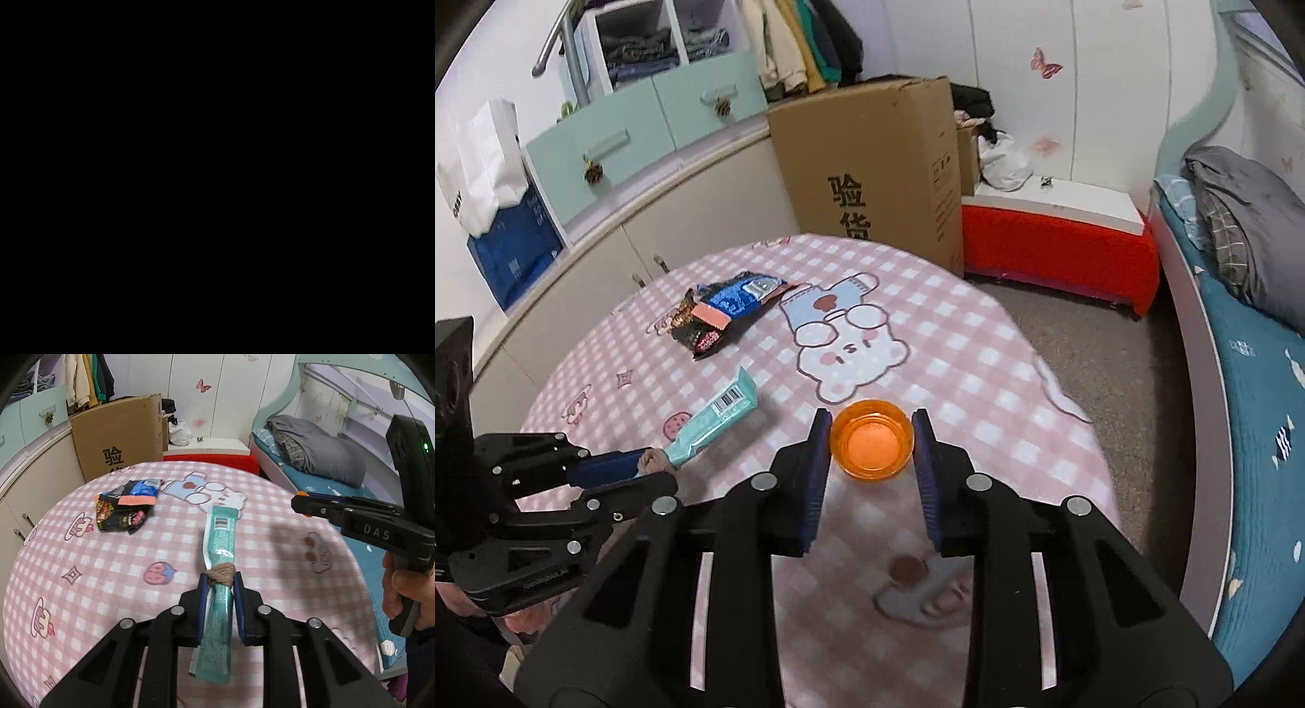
Which is farther out, the table at [979, 349] or the teal wrapper at [722, 408]?
The table

How far off is the large cardboard box at [870, 168] from the small orange cup at [871, 447]?
80.6 centimeters

what depth is the large cardboard box at [870, 168] at
77.6 centimeters

How big is the depth gap between the red bench at [1060, 245] and the small orange cup at [871, 447]?
88.3 centimeters

Estimate how far the table at [979, 349] lies from the red bench at [1060, 245] in the physical scene.
103.1 centimeters

Judging by depth only, is the surface at [1122, 158] nearer to the viewer than the surface at [738, 303]?
No

At what distance from the camera does the surface at [723, 515] appear?
6.5 centimeters

